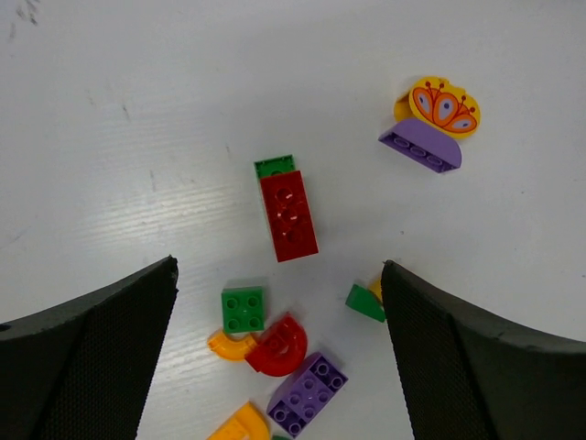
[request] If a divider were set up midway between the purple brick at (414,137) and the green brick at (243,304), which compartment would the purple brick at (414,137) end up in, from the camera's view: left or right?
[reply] right
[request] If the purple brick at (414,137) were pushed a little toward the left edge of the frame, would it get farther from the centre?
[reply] no
